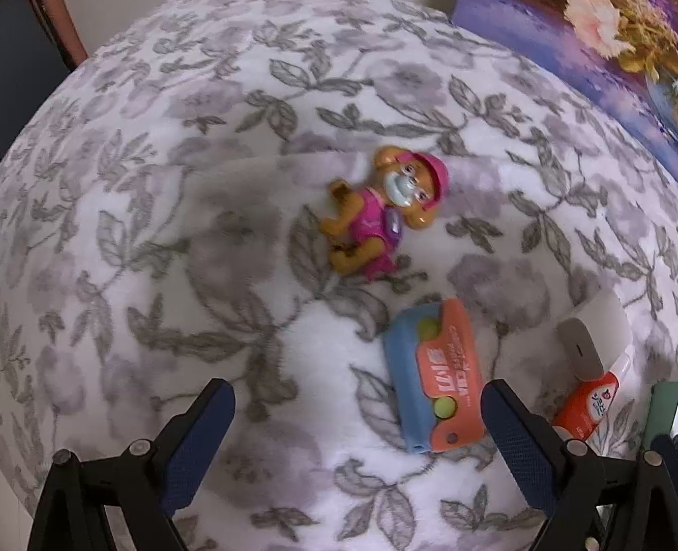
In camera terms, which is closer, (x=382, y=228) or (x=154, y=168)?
(x=382, y=228)

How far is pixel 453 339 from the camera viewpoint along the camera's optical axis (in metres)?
0.132

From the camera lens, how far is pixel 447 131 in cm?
19.6

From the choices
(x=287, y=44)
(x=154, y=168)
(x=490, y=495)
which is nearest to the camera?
(x=490, y=495)

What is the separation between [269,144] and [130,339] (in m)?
0.150

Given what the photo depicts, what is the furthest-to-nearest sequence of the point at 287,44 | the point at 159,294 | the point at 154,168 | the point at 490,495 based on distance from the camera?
1. the point at 287,44
2. the point at 154,168
3. the point at 159,294
4. the point at 490,495

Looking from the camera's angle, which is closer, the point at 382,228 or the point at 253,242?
the point at 382,228

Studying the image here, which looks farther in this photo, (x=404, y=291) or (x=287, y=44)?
(x=287, y=44)

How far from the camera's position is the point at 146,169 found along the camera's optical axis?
18.7cm

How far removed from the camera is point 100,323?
0.506ft

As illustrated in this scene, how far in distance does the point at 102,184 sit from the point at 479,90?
318 mm

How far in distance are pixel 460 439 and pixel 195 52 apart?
0.394 meters

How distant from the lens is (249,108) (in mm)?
205

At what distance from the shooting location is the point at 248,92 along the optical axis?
211 mm

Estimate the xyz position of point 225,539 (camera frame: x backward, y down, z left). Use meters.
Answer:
(-0.116, 0.142, 0.066)

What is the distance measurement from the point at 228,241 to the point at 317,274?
0.181ft

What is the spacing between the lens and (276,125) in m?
0.198

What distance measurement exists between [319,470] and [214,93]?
10.89 inches

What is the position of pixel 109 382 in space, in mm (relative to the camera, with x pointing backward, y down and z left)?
(-143, 61, 140)

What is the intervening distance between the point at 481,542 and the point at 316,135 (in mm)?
273

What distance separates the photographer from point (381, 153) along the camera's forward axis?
0.513ft

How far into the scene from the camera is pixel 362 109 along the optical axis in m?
0.202

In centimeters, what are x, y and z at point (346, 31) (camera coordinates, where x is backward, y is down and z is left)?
(-24.2, -24.4, -0.3)
